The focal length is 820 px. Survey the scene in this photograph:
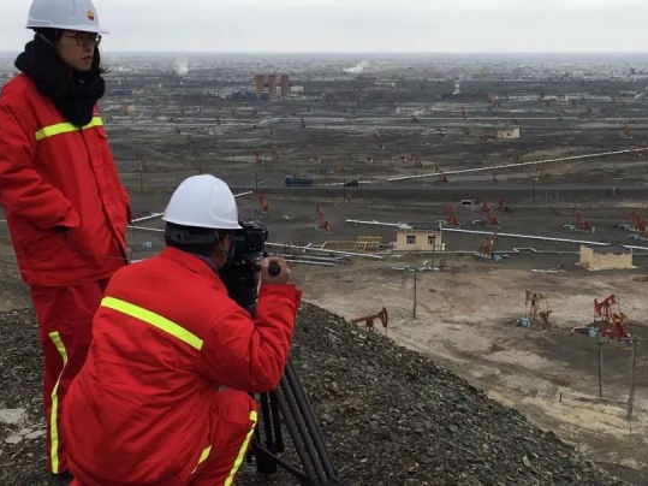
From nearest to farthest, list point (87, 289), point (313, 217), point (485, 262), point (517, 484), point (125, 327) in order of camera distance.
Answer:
point (125, 327) < point (87, 289) < point (517, 484) < point (485, 262) < point (313, 217)

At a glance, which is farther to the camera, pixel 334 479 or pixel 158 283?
pixel 334 479

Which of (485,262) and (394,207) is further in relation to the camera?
(394,207)

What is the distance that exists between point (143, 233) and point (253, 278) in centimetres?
2956

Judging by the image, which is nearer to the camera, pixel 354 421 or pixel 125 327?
pixel 125 327

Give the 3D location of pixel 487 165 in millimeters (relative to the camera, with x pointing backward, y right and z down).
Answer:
(-52557, 10601, -5028)

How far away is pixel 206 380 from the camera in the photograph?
109 inches

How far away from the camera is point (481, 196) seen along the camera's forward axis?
41020 mm

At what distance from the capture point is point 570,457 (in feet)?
19.7

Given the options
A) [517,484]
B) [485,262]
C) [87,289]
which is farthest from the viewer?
[485,262]

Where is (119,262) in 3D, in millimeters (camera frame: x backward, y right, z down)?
(-3723, -923, 90)

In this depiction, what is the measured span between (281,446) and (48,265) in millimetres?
1460

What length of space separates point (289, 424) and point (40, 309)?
1202 mm

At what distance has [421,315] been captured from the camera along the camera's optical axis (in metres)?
22.0

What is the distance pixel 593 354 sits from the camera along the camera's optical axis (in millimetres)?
18724

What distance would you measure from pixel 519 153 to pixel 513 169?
696cm

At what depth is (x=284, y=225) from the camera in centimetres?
3449

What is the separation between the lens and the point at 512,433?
6074 millimetres

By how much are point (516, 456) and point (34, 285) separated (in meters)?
3.36

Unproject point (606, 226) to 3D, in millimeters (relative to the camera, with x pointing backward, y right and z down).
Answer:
(-34800, 12191, -701)

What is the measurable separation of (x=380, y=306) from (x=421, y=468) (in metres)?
18.3

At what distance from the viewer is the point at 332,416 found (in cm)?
509

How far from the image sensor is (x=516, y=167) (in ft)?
167
